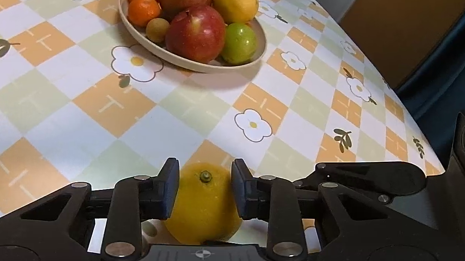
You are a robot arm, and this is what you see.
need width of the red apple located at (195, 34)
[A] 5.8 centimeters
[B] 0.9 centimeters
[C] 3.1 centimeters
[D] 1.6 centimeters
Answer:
A
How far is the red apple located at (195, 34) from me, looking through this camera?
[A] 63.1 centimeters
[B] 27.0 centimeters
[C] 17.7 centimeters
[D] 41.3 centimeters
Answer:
B
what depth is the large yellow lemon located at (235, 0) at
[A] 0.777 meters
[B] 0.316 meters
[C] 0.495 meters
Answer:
B
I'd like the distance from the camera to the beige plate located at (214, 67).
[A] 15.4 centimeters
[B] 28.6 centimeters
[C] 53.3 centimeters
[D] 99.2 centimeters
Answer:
B
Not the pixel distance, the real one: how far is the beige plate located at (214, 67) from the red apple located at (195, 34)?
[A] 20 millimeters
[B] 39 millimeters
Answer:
B
